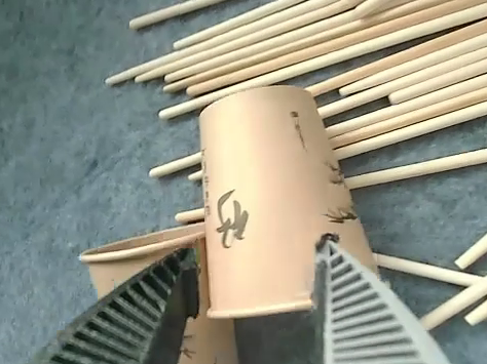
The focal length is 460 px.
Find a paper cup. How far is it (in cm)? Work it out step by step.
Location: (264, 203)
Endpoints: (204, 209), (348, 189)
Apparent size = sqrt((348 - 204)**2 + (209 - 189)**2) = 145 px
True size ~ 5.8 cm
Distance from the camera = focal length * true size / apparent size = 460 * 5.8 / 145 = 18.4 cm
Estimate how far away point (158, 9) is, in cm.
28.1
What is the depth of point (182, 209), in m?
0.270
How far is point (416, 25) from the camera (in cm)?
20.8
